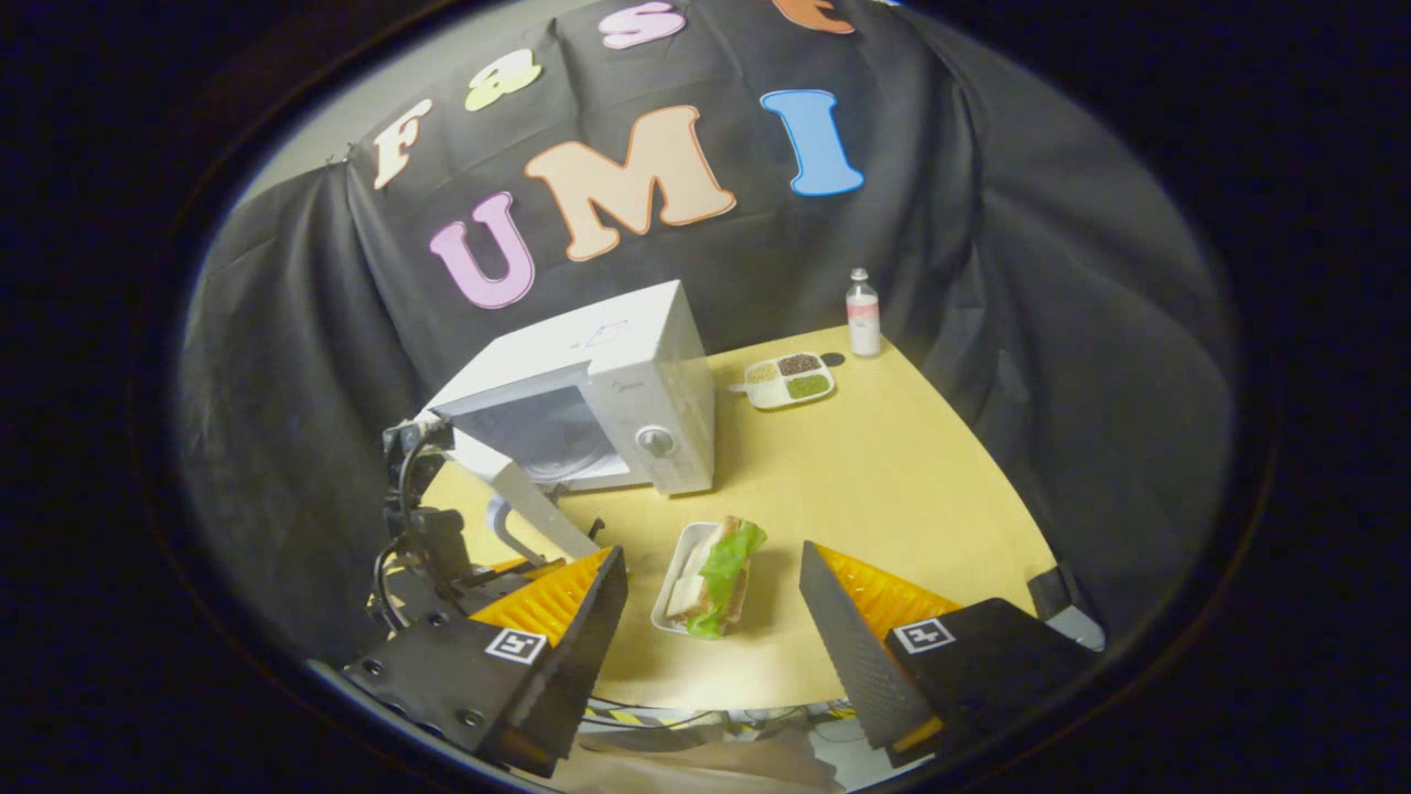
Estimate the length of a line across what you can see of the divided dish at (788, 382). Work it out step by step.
True span ≈ 16.1 cm
Edge pixels: (744, 392), (830, 370)
Span in the image = √((830 − 744)² + (392 − 370)²) = 89 px
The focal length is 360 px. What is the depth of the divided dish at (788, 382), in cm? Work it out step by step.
Depth = focal length × true span / span in the image = 360 × 16.1 / 89 = 65.1 cm
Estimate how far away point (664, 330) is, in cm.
39.6
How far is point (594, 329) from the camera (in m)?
0.469
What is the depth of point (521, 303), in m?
0.703
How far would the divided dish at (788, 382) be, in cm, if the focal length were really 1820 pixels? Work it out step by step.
Depth = focal length × true span / span in the image = 1820 × 16.1 / 89 = 329.2 cm
